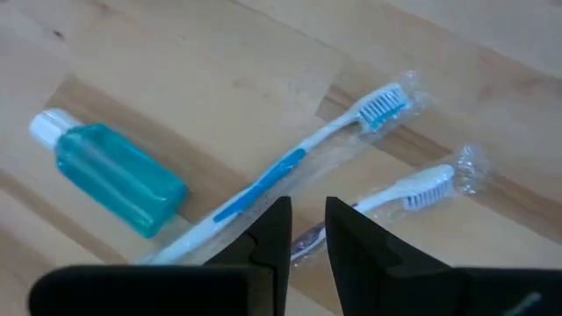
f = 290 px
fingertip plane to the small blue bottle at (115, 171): 1.7 in.
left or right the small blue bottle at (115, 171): Left.
